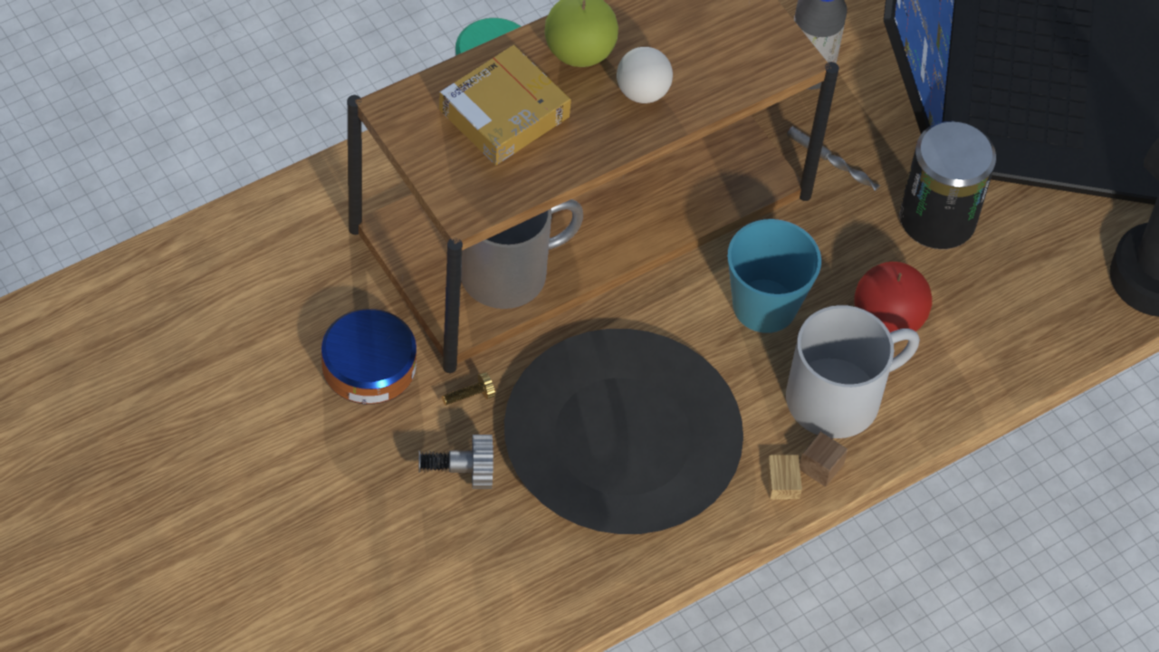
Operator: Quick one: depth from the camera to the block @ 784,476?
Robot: 2.62 m
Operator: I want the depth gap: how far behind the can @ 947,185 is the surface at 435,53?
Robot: 1.10 m
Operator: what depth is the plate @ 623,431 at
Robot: 2.65 m
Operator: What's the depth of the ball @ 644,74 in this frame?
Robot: 2.57 m
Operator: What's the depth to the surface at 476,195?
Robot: 2.54 m
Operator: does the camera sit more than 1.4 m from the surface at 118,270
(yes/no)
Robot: yes
